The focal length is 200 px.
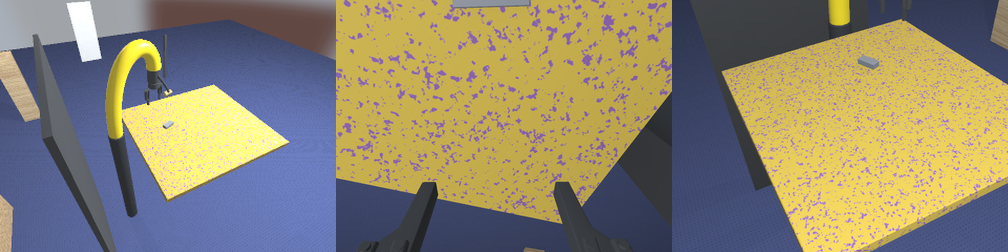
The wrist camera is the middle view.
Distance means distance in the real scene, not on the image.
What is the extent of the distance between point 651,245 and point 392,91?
2.675 m

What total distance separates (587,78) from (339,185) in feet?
6.039

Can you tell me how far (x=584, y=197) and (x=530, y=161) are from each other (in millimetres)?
113

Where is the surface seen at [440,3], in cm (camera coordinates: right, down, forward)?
(-5.6, -10.9, 18.1)

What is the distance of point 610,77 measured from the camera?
8.76 inches

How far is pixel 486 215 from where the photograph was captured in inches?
66.80

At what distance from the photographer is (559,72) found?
0.217 m

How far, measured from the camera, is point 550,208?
1.060 feet

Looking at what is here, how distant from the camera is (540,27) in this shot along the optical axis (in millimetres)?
194

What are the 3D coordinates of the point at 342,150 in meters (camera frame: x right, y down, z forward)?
(-0.201, 0.030, 0.252)

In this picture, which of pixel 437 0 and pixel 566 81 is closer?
pixel 437 0

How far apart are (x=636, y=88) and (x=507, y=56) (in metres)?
0.149

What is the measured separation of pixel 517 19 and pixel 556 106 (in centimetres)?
10.2

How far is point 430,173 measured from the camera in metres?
0.277

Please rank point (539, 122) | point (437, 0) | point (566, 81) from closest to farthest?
point (437, 0) < point (566, 81) < point (539, 122)

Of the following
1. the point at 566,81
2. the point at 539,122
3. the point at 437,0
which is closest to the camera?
the point at 437,0

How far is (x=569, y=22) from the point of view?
7.63 inches

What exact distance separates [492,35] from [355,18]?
0.125 meters

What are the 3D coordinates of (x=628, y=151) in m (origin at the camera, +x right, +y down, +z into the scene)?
(0.376, 0.077, 0.624)

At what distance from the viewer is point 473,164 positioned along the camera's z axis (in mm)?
273

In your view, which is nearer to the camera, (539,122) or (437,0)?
(437,0)

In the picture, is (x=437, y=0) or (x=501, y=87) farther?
(x=501, y=87)

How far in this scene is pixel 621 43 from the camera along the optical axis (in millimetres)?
205
